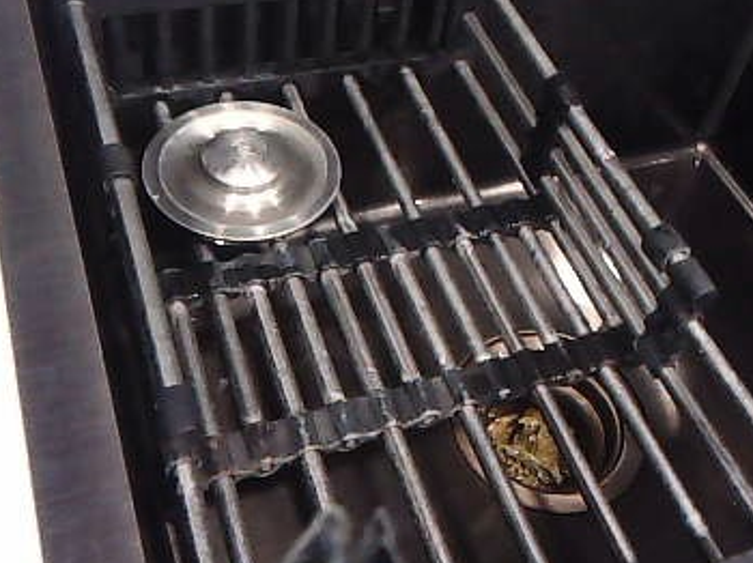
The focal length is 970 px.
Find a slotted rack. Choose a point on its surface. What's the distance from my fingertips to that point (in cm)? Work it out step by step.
Where the fingertips would meet: pixel (355, 554), depth ≈ 9.5 cm
Slotted rack: pixel (541, 278), depth ≈ 43.8 cm
Ahead = object depth − fingertip depth = 43.8 − 9.5 = 34.3 cm
Right of the fingertips ≈ 5.0 cm
Down from the fingertips ≈ 1.4 cm
Straight-line distance = √(ahead² + right² + down²) = √(34.3² + 5.0² + 1.4²) = 34.7 cm
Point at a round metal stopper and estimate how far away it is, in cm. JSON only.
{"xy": [239, 170], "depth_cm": 42.9}
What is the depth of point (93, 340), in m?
0.299
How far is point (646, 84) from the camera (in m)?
0.647
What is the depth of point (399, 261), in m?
0.430
